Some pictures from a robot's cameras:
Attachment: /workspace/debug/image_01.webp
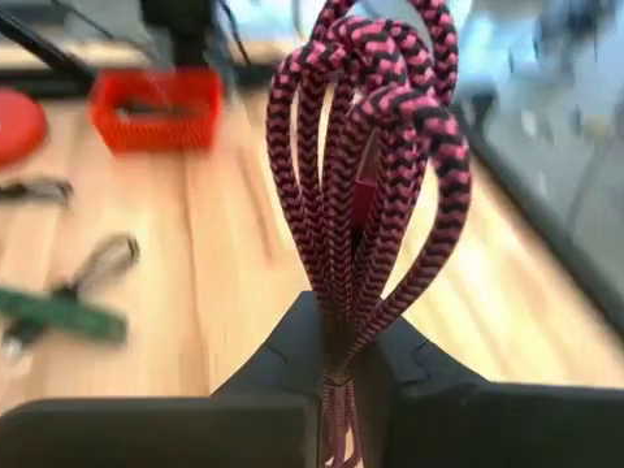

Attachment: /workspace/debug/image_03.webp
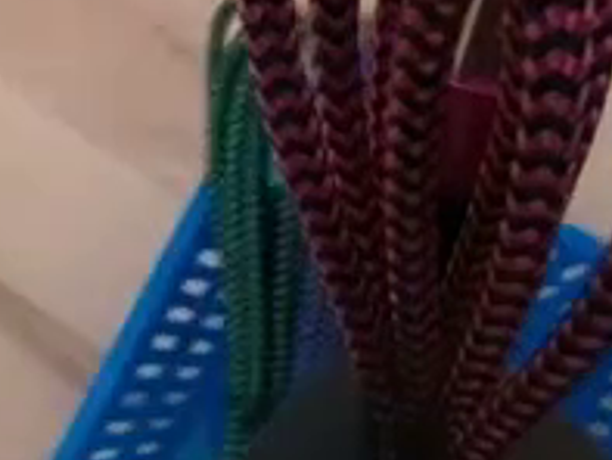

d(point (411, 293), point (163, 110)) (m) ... 0.194
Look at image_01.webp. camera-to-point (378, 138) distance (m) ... 0.067
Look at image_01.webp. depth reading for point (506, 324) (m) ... 0.413
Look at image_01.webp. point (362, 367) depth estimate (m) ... 0.079
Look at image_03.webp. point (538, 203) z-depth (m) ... 0.074
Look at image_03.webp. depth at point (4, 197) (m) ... 0.270
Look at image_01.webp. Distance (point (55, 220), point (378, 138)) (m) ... 0.458
